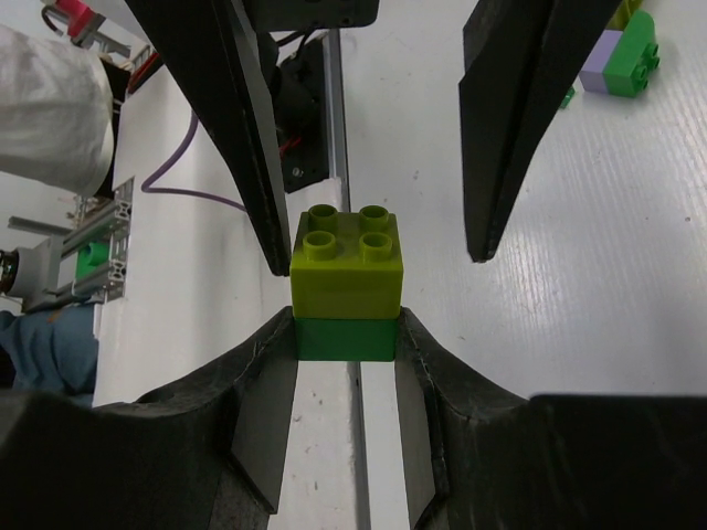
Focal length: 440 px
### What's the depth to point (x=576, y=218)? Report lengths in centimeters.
Around 33 cm.

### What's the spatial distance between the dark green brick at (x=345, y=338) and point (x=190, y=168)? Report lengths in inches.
Around 26 in.

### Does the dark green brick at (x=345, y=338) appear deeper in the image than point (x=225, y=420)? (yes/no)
Yes.

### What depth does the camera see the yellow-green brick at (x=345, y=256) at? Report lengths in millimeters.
Around 120 mm.

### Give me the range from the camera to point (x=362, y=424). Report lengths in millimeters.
Around 413 mm.

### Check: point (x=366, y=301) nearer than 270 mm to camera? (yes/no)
Yes.

